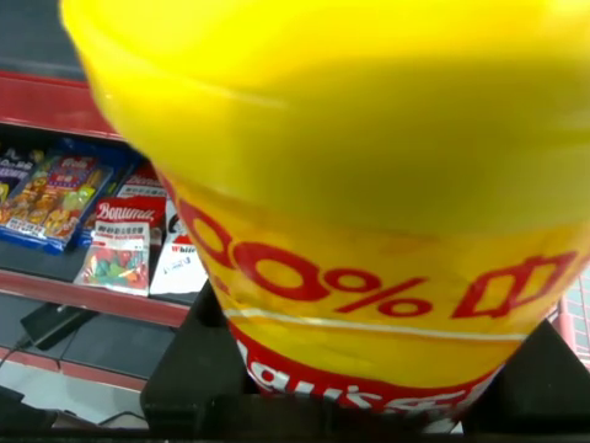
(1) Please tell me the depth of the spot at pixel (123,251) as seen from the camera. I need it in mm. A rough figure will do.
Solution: 688 mm.
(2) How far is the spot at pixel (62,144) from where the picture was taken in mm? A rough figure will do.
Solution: 827 mm.
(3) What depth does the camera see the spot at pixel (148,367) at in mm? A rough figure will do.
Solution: 998 mm.
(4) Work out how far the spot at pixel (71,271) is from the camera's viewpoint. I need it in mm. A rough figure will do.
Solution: 701 mm.
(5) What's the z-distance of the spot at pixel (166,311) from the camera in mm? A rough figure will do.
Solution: 668 mm.
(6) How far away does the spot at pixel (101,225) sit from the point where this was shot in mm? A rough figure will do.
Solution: 710 mm.
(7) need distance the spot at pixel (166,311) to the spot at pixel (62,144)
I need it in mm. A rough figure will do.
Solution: 421 mm.
